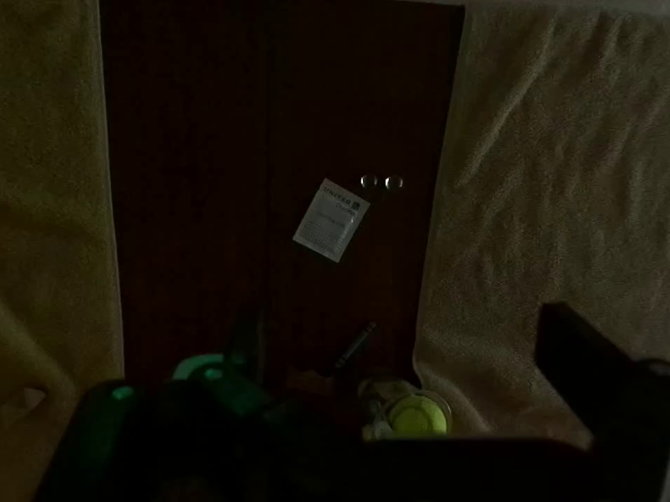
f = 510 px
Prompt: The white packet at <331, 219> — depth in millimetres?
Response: 596 mm

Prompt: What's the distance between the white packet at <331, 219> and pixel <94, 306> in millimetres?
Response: 278 mm

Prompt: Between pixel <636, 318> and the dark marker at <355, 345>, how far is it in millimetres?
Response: 417 mm

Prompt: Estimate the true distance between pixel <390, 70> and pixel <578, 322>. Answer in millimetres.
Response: 489 mm

